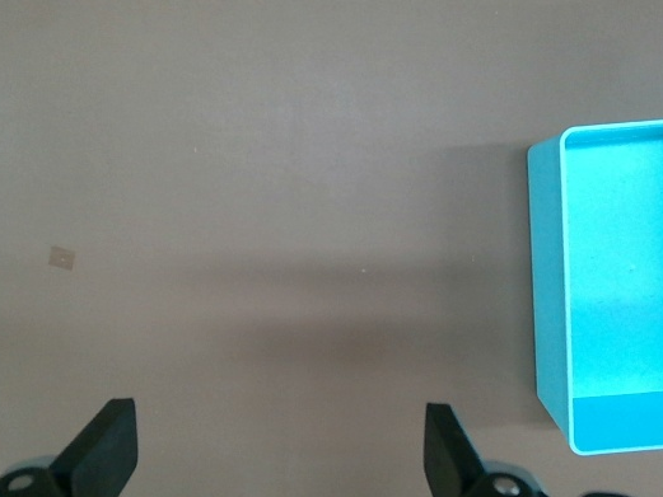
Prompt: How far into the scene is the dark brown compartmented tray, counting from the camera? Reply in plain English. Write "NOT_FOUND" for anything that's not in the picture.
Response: NOT_FOUND

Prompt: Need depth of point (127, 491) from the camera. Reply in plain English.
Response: 0.608 meters from the camera.

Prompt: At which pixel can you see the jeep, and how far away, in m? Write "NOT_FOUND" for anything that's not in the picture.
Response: NOT_FOUND

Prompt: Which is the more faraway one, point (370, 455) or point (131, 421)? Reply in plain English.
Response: Point (370, 455) is further.

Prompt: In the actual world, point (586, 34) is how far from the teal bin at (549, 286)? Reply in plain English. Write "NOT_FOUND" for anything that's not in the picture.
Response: About 0.278 meters apart.

